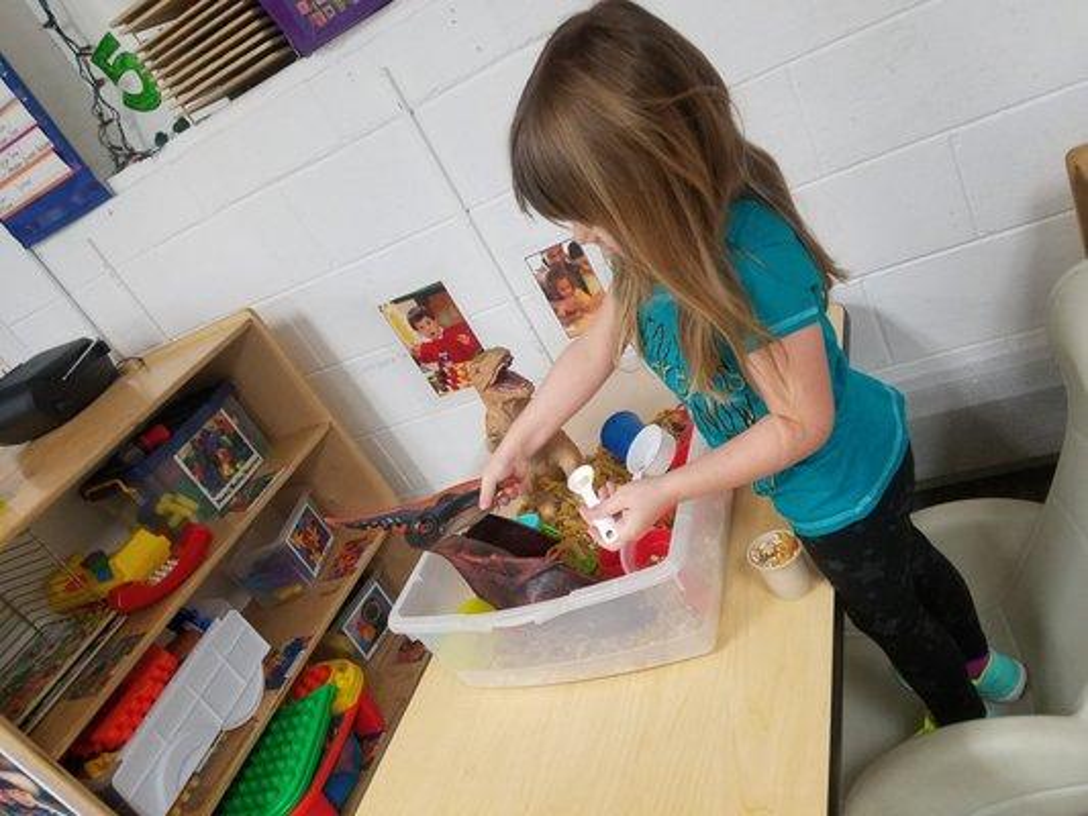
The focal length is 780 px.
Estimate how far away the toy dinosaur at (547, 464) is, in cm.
120.6
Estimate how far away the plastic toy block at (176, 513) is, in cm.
161.7
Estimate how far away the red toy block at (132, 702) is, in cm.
141.6
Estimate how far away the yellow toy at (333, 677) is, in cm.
171.0
